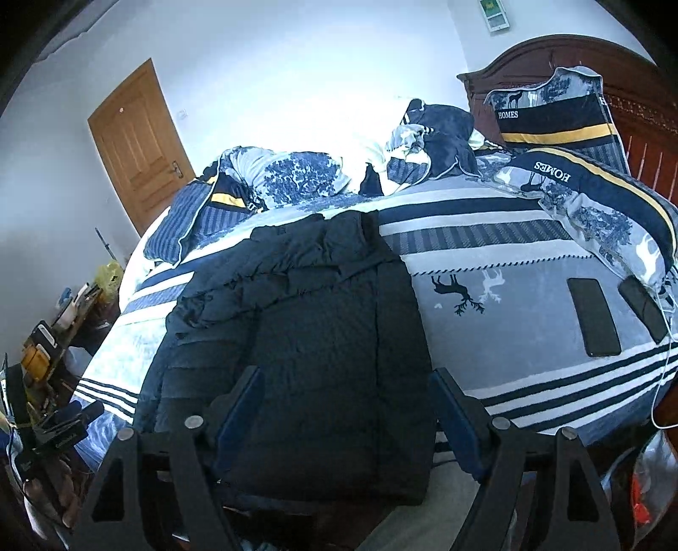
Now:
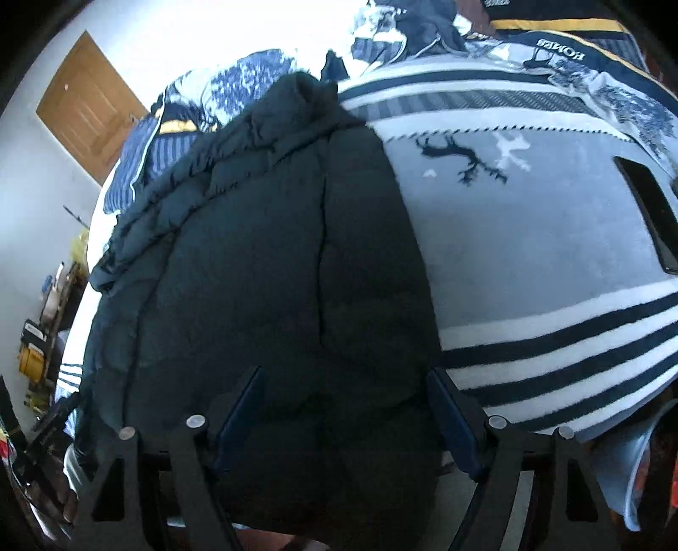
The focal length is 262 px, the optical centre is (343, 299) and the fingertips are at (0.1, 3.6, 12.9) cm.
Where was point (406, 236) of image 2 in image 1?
[423, 344]
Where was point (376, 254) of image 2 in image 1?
[407, 351]
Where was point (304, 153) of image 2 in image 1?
[360, 278]
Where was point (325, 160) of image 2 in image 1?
[376, 288]
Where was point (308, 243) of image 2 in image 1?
[369, 341]
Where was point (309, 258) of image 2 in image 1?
[370, 349]
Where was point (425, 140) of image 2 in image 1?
[438, 277]
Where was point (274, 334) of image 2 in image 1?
[350, 390]
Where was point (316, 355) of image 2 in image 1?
[374, 401]
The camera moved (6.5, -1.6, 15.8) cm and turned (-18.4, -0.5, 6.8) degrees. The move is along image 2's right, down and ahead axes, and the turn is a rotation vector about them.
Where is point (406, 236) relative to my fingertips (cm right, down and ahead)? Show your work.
Same point in image 1: (423, 344)
Lens distortion: too large to triangulate
Depth by eye ≈ 16.9 cm
Right of the camera ≈ 4.2 cm
Down from the camera ≈ -4.2 cm
From the fingertips = (right, down, depth) - fingertips = (4.2, -4.2, 16.9) - (0.1, 3.6, 12.9) = (4.1, -7.8, 4.0) cm
Is that point where the fingertips would close? no
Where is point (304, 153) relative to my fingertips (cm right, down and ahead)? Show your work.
Same point in image 1: (360, 278)
Lens distortion: too large to triangulate
Depth by eye ≈ 25.6 cm
Right of the camera ≈ -4.4 cm
Down from the camera ≈ -16.2 cm
From the fingertips = (right, down, depth) - fingertips = (-4.4, -16.2, 25.6) - (0.1, 3.6, 12.9) = (-4.5, -19.8, 12.7) cm
Is that point where the fingertips would close? no
